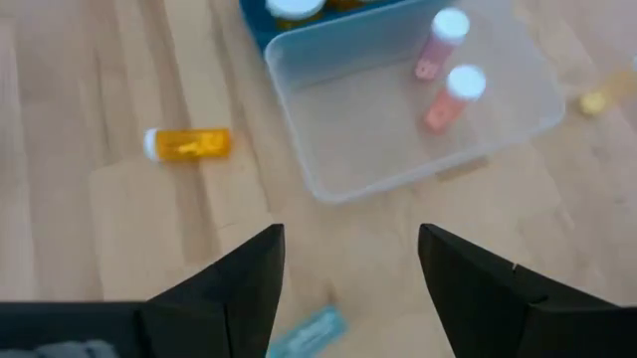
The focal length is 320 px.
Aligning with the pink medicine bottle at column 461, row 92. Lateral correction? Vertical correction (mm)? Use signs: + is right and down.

87, -34

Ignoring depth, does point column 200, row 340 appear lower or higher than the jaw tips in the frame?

lower

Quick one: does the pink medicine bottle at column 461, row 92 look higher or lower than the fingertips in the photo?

higher

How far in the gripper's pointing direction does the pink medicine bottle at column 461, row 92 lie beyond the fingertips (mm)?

133

